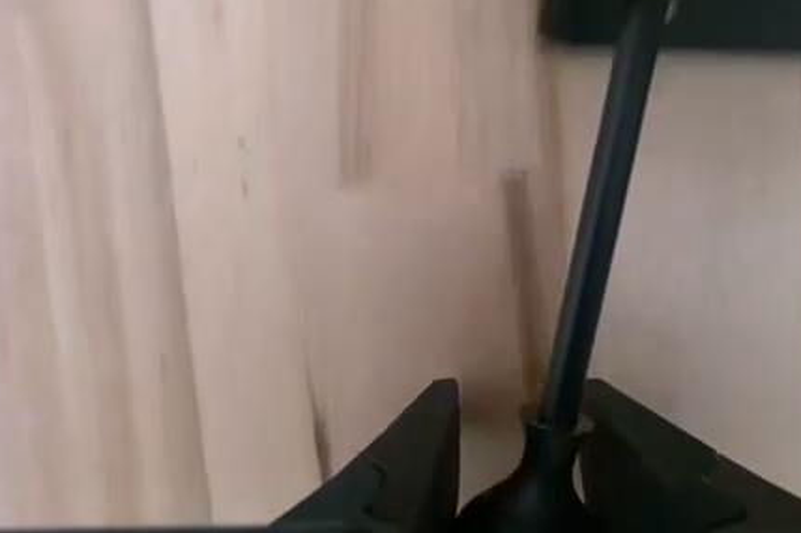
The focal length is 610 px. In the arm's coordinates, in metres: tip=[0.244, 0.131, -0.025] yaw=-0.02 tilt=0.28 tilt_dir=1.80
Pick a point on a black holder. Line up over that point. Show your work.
Black holder: pixel (584, 283)
Going straight down, the gripper lands at: (523, 412)
Error right in the image ~ 0.008 m
Error up in the image ~ 0.024 m
Image right, in the arm's axes = (cos(yaw), sin(yaw)) = (cos(-0.02), sin(-0.02)) = (1.000, -0.020)
Image up, in the arm's axes = (-sin(yaw), cos(yaw)) = (0.020, 1.000)
Move = error right * image right + error up * image up = 0.008 * (1.000, -0.020) + 0.024 * (0.020, 1.000) = (0.008, 0.024) m
Goal = tip + move = (0.244, 0.131) + (0.008, 0.024) = (0.252, 0.155) m
Distance to move = sqrt(0.008**2 + 0.024**2) = 0.025 m
Lined up before the move (within 0.02 m)? 0.025 >= 0.02, so no
